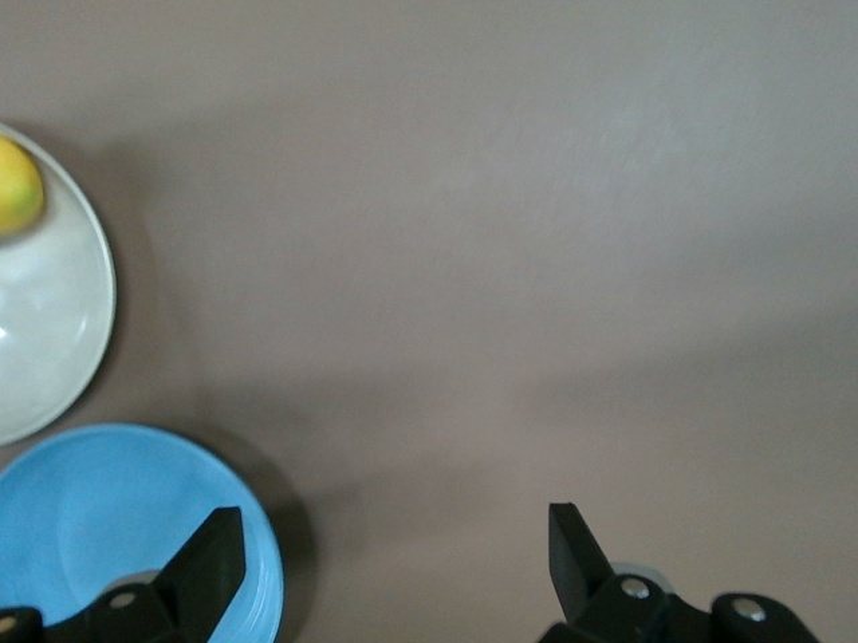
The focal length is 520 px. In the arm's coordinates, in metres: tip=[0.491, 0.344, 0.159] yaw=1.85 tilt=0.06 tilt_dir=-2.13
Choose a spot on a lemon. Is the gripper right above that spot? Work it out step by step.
Lemon: at (22, 190)
Where the gripper would land: (423, 401)
Offset right in the image ≈ -0.225 m
Offset up in the image ≈ 0.128 m
Image right, in the arm's axes = (cos(yaw), sin(yaw)) = (cos(1.85), sin(1.85)) = (-0.276, 0.961)
Image up, in the arm's axes = (-sin(yaw), cos(yaw)) = (-0.961, -0.276)
Move = offset right × image right + offset up × image up = -0.225 × (-0.276, 0.961) + 0.128 × (-0.961, -0.276) = (-0.061, -0.252) m
Goal = tip + move = (0.491, 0.344) + (-0.061, -0.252) = (0.430, 0.092) m
Length of the move = √((-0.061)² + (-0.252)²) = 0.259 m
Lined up (within 0.02 m)? 0.259 ≥ 0.02, so no
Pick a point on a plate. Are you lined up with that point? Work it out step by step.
Plate: at (58, 280)
Where the gripper would land: (423, 401)
Offset right in the image ≈ -0.224 m
Offset up in the image ≈ 0.078 m
Image right, in the arm's axes = (cos(yaw), sin(yaw)) = (cos(1.85), sin(1.85)) = (-0.276, 0.961)
Image up, in the arm's axes = (-sin(yaw), cos(yaw)) = (-0.961, -0.276)
Move = offset right × image right + offset up × image up = -0.224 × (-0.276, 0.961) + 0.078 × (-0.961, -0.276) = (-0.013, -0.237) m
Goal = tip + move = (0.491, 0.344) + (-0.013, -0.237) = (0.478, 0.107) m
Length of the move = √((-0.013)² + (-0.237)²) = 0.237 m
Lined up (within 0.02 m)? 0.237 ≥ 0.02, so no
